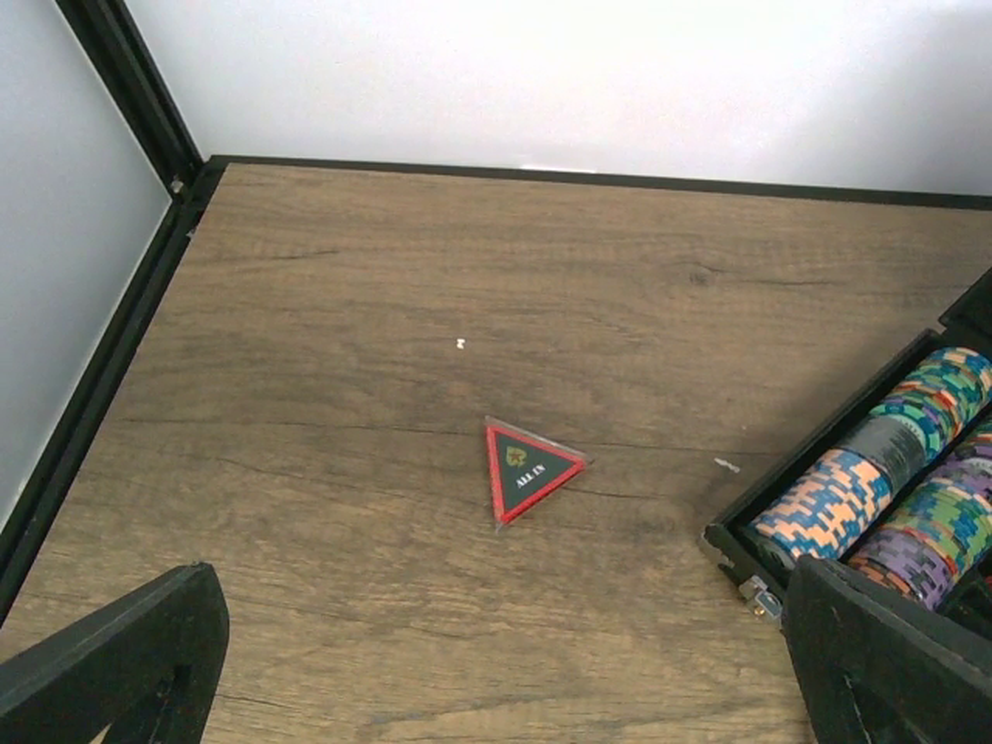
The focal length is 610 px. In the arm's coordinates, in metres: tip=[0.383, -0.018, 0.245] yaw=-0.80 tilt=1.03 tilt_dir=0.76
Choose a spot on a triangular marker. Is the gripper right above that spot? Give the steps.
Triangular marker: at (529, 464)
Where the gripper would land: (504, 722)
Offset right in the picture ~ 0.016 m
Offset up in the picture ~ 0.131 m
Picture right, in the arm's axes = (cos(yaw), sin(yaw)) = (cos(-0.80), sin(-0.80)) = (0.697, -0.717)
Picture up, in the arm's axes = (-sin(yaw), cos(yaw)) = (0.717, 0.697)
Move = offset right * picture right + offset up * picture up = 0.016 * (0.697, -0.717) + 0.131 * (0.717, 0.697) = (0.105, 0.080) m
Goal = tip + move = (0.383, -0.018) + (0.105, 0.080) = (0.488, 0.062) m
Distance to move = sqrt(0.105**2 + 0.080**2) = 0.132 m
Lined up (within 0.02 m)? 0.132 >= 0.02, so no
